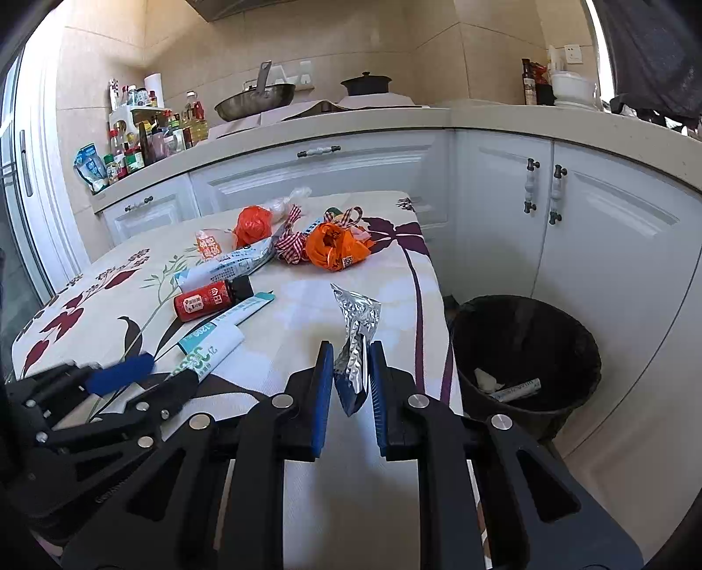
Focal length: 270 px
Question: Between pixel (x=555, y=275) and pixel (x=206, y=258), which is at greater depth?
Answer: pixel (x=555, y=275)

Question: Going by depth from the camera, is pixel (x=215, y=259) the nearer one relative to pixel (x=167, y=358)? Return a boolean.
Answer: False

Question: Where along the depth axis is pixel (x=449, y=337), counting from the camera, in inches? Just the number.
Answer: 6.3

